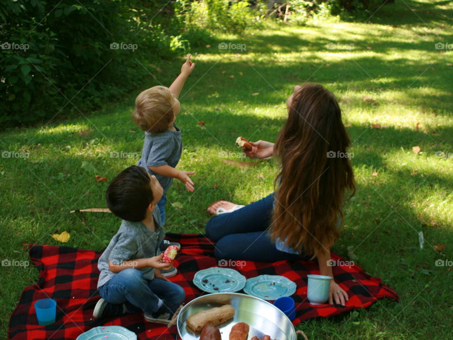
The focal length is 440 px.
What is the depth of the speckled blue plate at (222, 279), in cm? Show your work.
Opposite edges: (192, 280), (246, 279)
Actual size: about 37.4 cm
Size in pixels = sqrt((246 - 192)^2 + (280 - 279)^2) = 54 px
Distance = focal length * actual size / size in pixels = 440 * 37.4 / 54 = 304.7 cm
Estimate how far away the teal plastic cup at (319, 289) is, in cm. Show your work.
Opposite edges: (319, 274), (319, 304)
Actual size: about 19.1 cm
Size in pixels = 304 - 274 = 30 px
Distance = focal length * actual size / size in pixels = 440 * 19.1 / 30 = 280.1 cm
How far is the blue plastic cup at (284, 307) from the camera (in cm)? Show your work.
Opposite edges: (275, 299), (295, 318)
Actual size: about 16.2 cm
Size in pixels = sqrt((295 - 275)^2 + (318 - 299)^2) = 28 px
Distance = focal length * actual size / size in pixels = 440 * 16.2 / 28 = 254.6 cm
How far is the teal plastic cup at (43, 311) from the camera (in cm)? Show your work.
Opposite edges: (45, 298), (45, 325)
Actual size: about 15.6 cm
Size in pixels = 325 - 298 = 27 px
Distance = focal length * actual size / size in pixels = 440 * 15.6 / 27 = 254.2 cm
